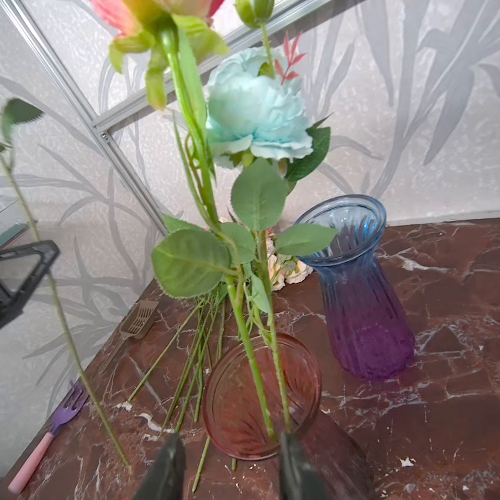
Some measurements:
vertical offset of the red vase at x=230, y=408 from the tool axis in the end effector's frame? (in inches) 4.9 inches down.
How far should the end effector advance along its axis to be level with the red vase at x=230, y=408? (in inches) Approx. 4.8 inches.
